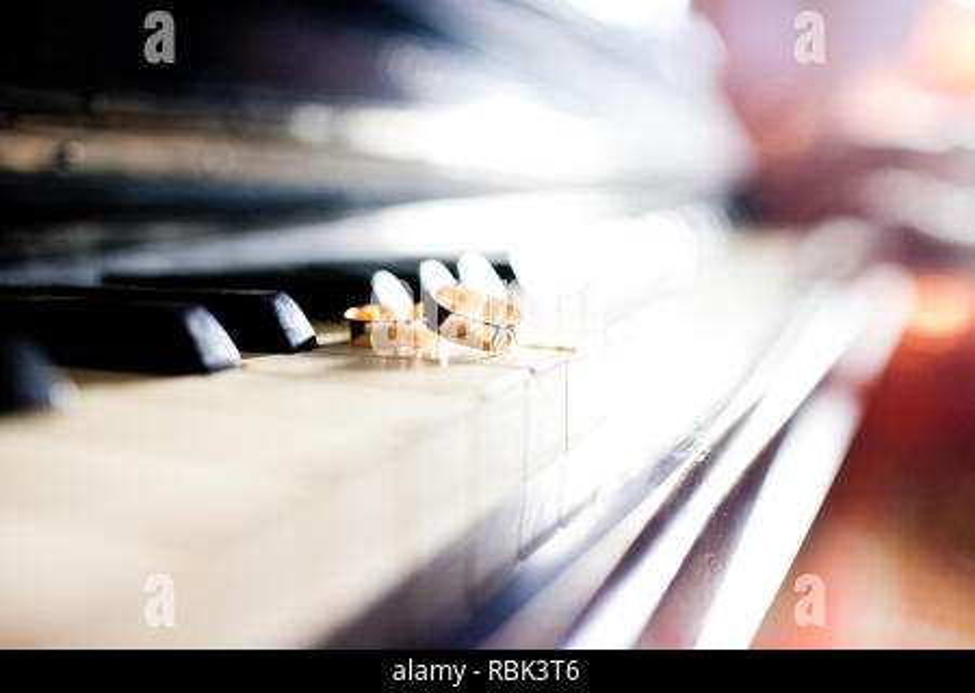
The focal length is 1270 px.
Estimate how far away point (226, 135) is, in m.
0.307
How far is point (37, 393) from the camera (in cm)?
22.4
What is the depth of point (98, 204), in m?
0.282
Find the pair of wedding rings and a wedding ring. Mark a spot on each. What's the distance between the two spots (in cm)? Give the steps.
Pair of wedding rings: pixel (436, 312), depth ~ 28.1 cm
Wedding ring: pixel (473, 319), depth ~ 27.2 cm
Offset in the image plane ~ 0.8 cm
Depth offset = 28.1 - 27.2 = 0.9 cm
Total distance = sqrt(offset in the image plane**2 + depth offset**2) = sqrt(0.8**2 + 0.9**2) = 1.2 cm
